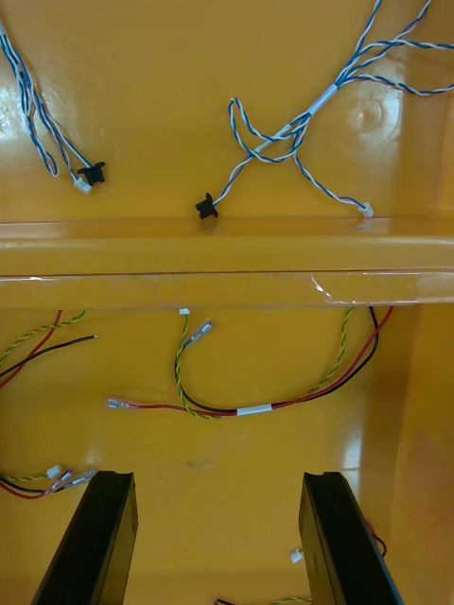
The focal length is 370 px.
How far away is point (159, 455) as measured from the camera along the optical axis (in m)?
0.255

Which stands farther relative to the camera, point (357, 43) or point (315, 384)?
point (315, 384)

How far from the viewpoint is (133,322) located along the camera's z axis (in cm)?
23.1

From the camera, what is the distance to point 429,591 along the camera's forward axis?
23.4 cm

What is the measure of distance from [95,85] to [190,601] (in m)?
0.367

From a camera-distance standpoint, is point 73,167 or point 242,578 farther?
point 242,578

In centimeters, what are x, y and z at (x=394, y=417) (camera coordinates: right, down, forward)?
(12.0, 7.9, 25.4)

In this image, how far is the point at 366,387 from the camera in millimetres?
247

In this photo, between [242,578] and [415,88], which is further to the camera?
[242,578]

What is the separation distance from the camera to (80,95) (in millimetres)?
196

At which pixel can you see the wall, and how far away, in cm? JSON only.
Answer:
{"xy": [228, 250], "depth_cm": 15.8}

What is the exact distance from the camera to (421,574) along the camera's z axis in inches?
9.49

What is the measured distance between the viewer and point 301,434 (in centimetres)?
25.5

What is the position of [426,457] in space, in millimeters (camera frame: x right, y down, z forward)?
(130, 97, 232)

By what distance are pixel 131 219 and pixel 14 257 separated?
0.241 feet

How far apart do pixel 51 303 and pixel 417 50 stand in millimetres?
226

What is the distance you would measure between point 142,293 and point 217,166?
0.091 meters

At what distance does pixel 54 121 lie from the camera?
0.652 ft
